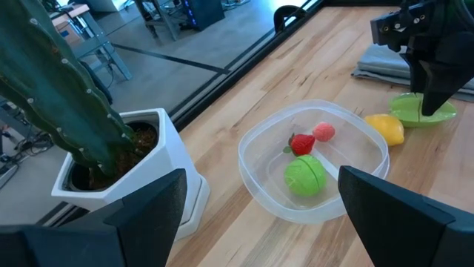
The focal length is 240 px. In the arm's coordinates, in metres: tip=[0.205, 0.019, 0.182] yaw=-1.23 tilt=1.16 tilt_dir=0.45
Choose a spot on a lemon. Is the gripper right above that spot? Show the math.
Lemon: pixel (385, 127)
Where the gripper would land: below the picture
Error right in the picture ~ 0.152 m
Error up in the picture ~ 0.174 m
Picture right, in the arm's axes = (cos(yaw), sin(yaw)) = (cos(-1.23), sin(-1.23)) = (0.334, -0.942)
Picture up, in the arm's axes = (-sin(yaw), cos(yaw)) = (0.942, 0.334)
Move = error right * picture right + error up * picture up = 0.152 * (0.334, -0.942) + 0.174 * (0.942, 0.334) = (0.215, -0.085) m
Target = tip + move = (0.205, 0.019) + (0.215, -0.085) = (0.420, -0.066) m
Length of the move = sqrt(0.215**2 + (-0.085)**2) = 0.231 m
Lined up (within 0.02 m)? 0.231 >= 0.02, so no
